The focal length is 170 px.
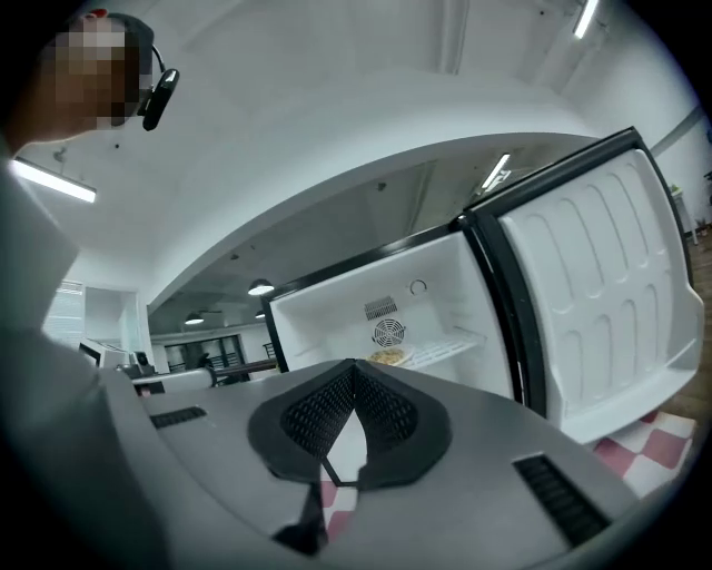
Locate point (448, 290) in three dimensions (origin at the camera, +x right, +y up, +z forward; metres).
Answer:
(0.219, -0.019, 0.369)

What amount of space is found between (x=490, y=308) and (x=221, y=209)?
209.3 cm

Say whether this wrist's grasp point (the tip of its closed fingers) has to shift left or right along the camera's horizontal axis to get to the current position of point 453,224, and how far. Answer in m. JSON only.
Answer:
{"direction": "right", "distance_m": 0.177}

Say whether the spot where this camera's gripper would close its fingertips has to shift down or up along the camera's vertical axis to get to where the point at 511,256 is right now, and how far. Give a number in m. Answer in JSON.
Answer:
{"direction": "up", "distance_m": 0.089}

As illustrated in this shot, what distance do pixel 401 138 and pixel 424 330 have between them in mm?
1493

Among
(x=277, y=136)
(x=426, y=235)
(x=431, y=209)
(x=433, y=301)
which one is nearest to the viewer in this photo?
(x=426, y=235)

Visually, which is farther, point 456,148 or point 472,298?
point 456,148

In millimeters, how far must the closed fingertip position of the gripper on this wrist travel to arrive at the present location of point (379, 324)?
365

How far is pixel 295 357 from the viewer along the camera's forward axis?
11.83 inches

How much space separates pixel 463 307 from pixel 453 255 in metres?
0.120

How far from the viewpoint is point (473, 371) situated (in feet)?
1.114

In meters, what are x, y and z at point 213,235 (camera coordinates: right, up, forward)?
(-1.428, 0.466, 1.358)

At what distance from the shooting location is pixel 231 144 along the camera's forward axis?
4.740 feet

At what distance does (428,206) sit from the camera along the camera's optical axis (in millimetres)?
4001

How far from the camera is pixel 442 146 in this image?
1.091 meters

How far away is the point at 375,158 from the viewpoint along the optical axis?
112.9cm

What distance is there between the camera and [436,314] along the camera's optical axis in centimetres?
44.0

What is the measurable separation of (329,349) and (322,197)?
1.286m

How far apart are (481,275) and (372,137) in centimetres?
152.9

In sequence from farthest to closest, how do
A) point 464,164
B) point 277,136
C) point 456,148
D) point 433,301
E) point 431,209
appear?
1. point 431,209
2. point 464,164
3. point 277,136
4. point 456,148
5. point 433,301

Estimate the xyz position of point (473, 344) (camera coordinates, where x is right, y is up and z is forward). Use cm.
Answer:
(22.0, -11.7, 26.8)

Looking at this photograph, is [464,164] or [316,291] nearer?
[316,291]

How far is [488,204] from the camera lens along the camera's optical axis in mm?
195

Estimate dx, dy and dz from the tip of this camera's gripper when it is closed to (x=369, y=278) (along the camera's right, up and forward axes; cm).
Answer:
(3.6, 6.0, 24.3)

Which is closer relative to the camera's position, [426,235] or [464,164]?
[426,235]

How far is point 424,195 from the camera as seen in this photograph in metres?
3.478

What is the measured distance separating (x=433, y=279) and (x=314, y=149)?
1.540 m
